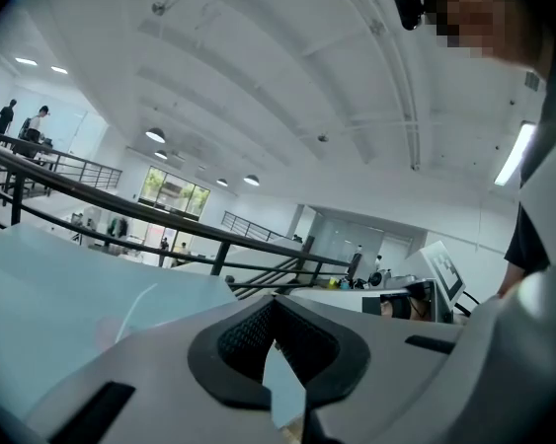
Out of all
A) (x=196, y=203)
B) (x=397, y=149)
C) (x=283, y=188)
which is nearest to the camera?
(x=397, y=149)

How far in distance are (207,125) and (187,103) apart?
1117 mm

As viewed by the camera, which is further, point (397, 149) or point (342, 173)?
point (342, 173)

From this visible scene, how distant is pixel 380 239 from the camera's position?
14.102 feet

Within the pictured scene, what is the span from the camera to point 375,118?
88.24 inches

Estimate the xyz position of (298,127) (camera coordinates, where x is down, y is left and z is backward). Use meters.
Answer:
(-2.531, -0.571, -3.594)

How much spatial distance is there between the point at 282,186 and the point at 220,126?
3115 millimetres

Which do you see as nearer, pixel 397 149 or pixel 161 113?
pixel 397 149

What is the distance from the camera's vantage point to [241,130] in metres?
4.18

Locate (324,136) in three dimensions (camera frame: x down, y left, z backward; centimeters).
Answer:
(-152.2, -83.6, -239.2)

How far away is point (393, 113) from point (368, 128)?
2.176 feet

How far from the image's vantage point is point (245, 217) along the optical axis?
646.8 cm

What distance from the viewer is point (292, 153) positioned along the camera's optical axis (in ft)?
16.12

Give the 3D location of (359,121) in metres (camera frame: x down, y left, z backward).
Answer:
(-2.030, -1.681, -2.488)

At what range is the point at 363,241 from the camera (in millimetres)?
4604

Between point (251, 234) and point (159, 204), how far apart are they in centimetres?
528.3

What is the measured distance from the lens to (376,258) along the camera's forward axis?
4.24 metres

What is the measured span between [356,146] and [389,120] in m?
0.95

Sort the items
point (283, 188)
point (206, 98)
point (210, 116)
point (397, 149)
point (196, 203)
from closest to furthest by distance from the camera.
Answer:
point (397, 149) < point (206, 98) < point (210, 116) < point (283, 188) < point (196, 203)

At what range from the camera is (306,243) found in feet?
13.64

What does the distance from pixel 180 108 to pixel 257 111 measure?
270.2 cm

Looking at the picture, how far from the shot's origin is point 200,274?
32.59 inches
